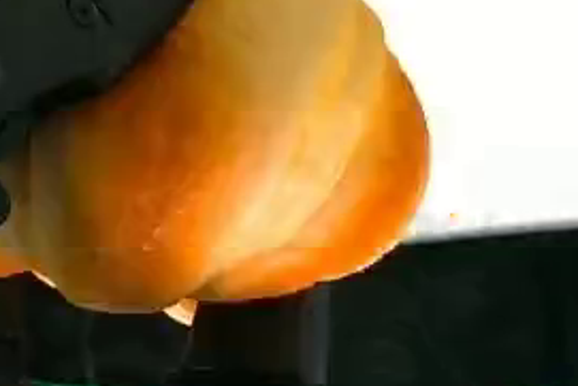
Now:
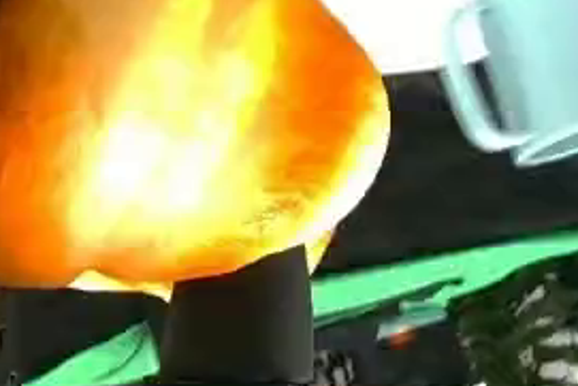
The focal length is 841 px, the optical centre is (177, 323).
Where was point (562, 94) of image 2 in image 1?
out of view
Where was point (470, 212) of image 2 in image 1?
out of view
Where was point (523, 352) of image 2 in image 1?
out of view
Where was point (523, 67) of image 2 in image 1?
out of view
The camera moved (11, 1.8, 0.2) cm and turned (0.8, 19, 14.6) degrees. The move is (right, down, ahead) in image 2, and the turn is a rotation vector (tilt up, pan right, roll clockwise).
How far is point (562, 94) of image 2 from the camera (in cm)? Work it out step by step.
Same point in image 1: out of view, so can't triangulate
Depth ≈ 35.6 cm
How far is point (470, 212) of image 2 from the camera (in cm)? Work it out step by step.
Same point in image 1: out of view, so can't triangulate
Depth ≈ 87.7 cm
